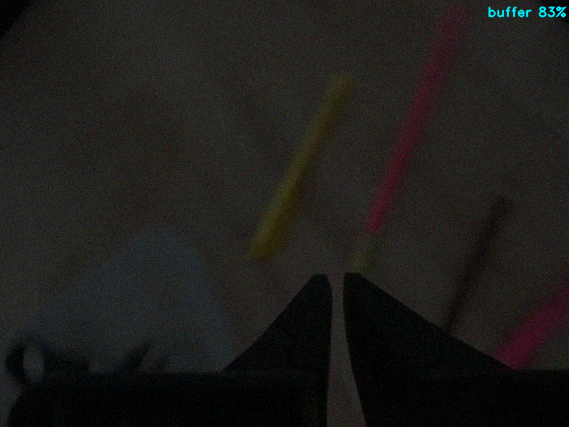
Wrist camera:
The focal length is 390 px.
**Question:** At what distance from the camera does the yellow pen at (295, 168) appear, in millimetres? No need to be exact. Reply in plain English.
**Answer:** I'd estimate 244 mm.

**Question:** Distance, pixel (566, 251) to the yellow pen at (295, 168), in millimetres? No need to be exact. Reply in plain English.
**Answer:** 151 mm or so.

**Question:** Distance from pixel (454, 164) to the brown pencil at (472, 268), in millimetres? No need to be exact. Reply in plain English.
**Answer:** About 57 mm, straight-line.

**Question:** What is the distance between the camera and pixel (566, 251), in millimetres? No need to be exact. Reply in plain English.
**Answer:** Close to 181 mm.

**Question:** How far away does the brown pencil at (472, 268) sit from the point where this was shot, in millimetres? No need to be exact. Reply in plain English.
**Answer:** 198 mm from the camera.

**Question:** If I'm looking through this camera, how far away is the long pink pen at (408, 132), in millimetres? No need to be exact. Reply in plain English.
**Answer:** Close to 223 mm.

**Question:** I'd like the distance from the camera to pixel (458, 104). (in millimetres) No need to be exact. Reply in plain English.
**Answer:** 214 mm from the camera.

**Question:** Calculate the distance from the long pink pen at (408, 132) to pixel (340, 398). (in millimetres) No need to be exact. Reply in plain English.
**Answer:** Around 157 mm.

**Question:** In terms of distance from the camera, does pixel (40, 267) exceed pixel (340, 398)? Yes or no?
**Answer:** yes

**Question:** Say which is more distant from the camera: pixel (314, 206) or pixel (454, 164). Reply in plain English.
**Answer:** That's pixel (314, 206).

